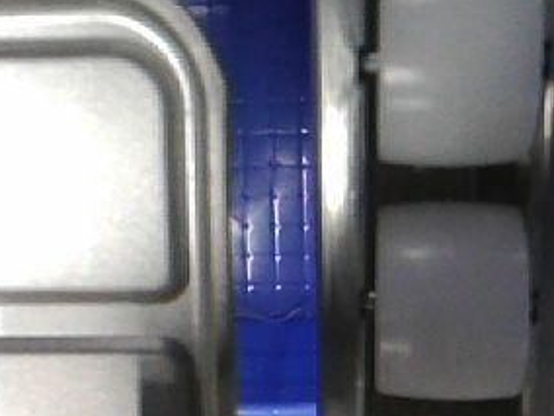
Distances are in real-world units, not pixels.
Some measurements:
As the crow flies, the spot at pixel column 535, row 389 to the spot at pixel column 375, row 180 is 43 millimetres.
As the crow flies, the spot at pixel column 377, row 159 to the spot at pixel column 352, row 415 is 39 millimetres.
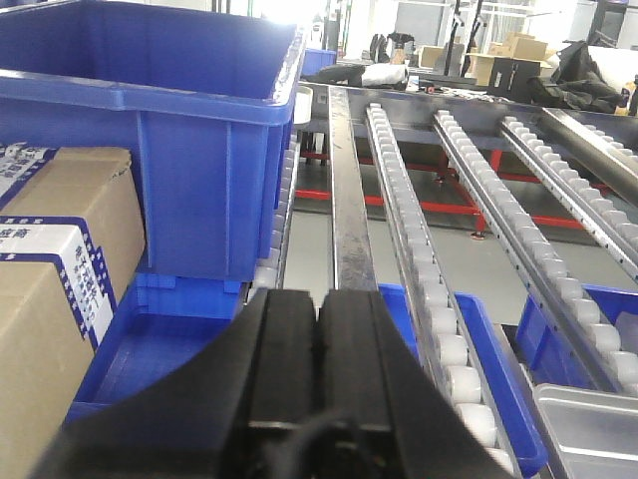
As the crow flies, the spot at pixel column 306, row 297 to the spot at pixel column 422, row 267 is 425 millimetres.
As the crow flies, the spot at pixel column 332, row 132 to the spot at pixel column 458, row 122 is 327 millimetres.
